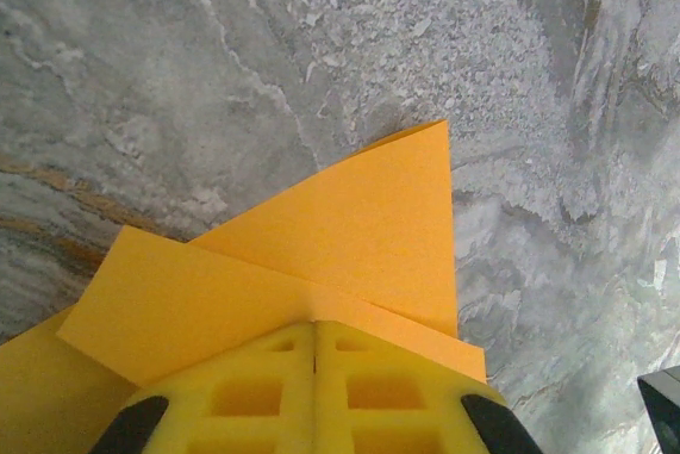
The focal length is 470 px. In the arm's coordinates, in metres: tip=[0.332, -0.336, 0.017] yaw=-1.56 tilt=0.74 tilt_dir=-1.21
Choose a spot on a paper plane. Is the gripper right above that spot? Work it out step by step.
Paper plane: at (359, 231)
Going straight down, the gripper lands at: (305, 344)
Error right in the image ≈ 0.011 m
Error up in the image ≈ 0.022 m
Image right, in the arm's axes = (cos(yaw), sin(yaw)) = (cos(-1.56), sin(-1.56)) = (0.011, -1.000)
Image up, in the arm's axes = (-sin(yaw), cos(yaw)) = (1.000, 0.011)
Move = error right * image right + error up * image up = 0.011 * (0.011, -1.000) + 0.022 * (1.000, 0.011) = (0.022, -0.011) m
Target = tip + move = (0.332, -0.336) + (0.022, -0.011) = (0.354, -0.347) m
Length of the move = sqrt(0.022^2 + (-0.011)^2) = 0.025 m
Lined up (within 0.02 m)? 0.025 >= 0.02, so no
